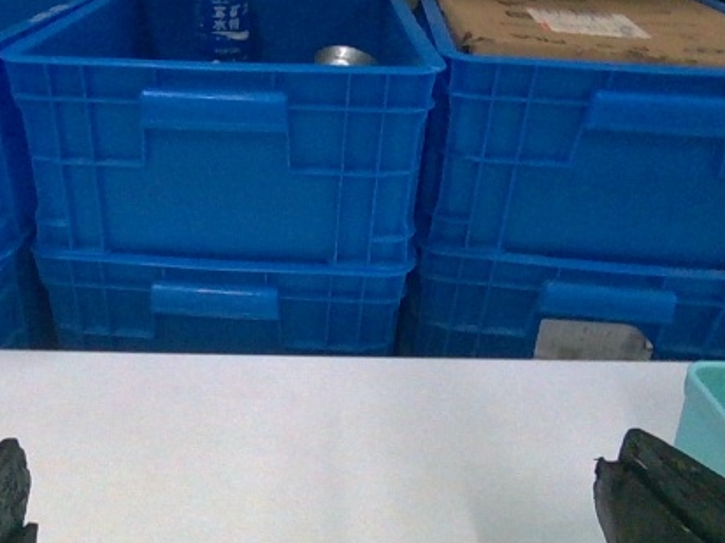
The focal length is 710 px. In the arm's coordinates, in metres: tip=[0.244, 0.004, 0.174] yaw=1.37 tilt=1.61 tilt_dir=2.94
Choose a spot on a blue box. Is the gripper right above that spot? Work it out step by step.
Blue box: at (283, 157)
Going straight down, the gripper lands: below the picture
Error right in the picture ≈ 0.009 m
Error up in the picture ≈ 0.437 m
Picture right, in the arm's axes = (cos(yaw), sin(yaw)) = (cos(1.37), sin(1.37)) = (0.199, 0.980)
Picture up, in the arm's axes = (-sin(yaw), cos(yaw)) = (-0.980, 0.199)
Move = error right × picture right + error up × picture up = 0.009 × (0.199, 0.980) + 0.437 × (-0.980, 0.199) = (-0.426, 0.096) m
Target = tip + move = (0.244, 0.004) + (-0.426, 0.096) = (-0.182, 0.100) m
Length of the move = √((-0.426)² + 0.096²) = 0.437 m
Lined up (within 0.02 m)? 0.437 ≥ 0.02, so no
